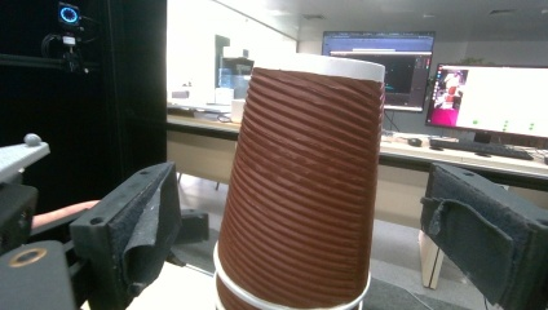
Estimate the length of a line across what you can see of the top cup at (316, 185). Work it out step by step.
True span ~ 6.7 cm
Edges: (231, 179), (375, 190)
Span in pixels = sqrt((375 - 231)**2 + (190 - 179)**2) = 144 px
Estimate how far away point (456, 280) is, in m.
1.555
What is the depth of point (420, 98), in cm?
163.8
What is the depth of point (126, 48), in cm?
133.4
